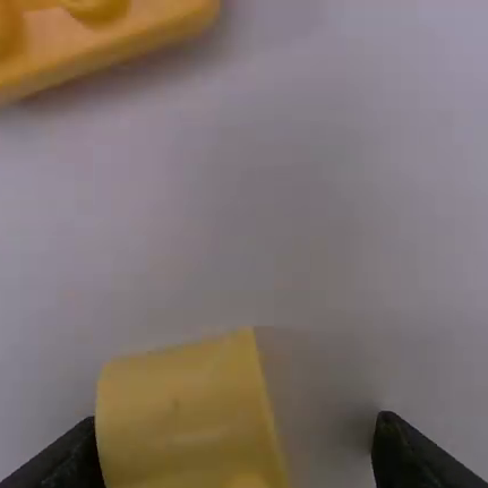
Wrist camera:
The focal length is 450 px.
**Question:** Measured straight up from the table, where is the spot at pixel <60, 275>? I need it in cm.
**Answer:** 0.0 cm

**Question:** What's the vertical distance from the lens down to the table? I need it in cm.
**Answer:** 8.7 cm

